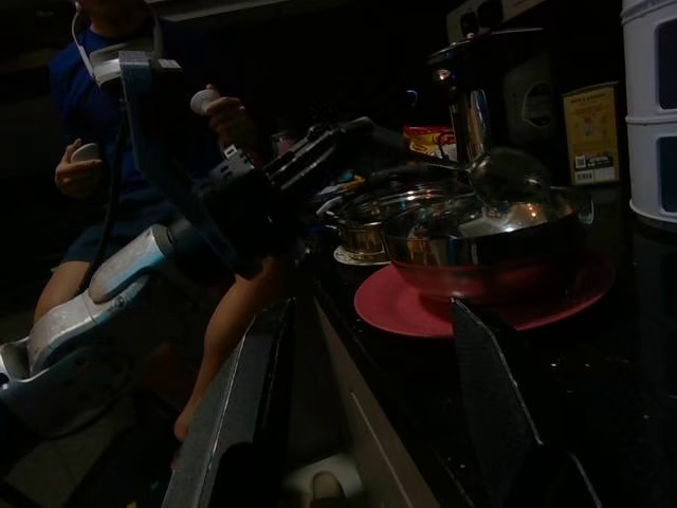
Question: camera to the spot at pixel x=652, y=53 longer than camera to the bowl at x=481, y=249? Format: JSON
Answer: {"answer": true}

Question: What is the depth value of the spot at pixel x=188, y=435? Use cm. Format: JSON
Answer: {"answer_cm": 6.9}

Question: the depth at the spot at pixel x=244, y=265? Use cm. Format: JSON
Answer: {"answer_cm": 25.4}

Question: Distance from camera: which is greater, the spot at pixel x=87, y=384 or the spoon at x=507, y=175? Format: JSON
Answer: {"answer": "spoon at x=507, y=175"}

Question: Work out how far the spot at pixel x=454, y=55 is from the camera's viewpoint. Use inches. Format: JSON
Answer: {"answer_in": 24.5}

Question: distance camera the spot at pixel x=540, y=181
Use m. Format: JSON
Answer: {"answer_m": 0.347}

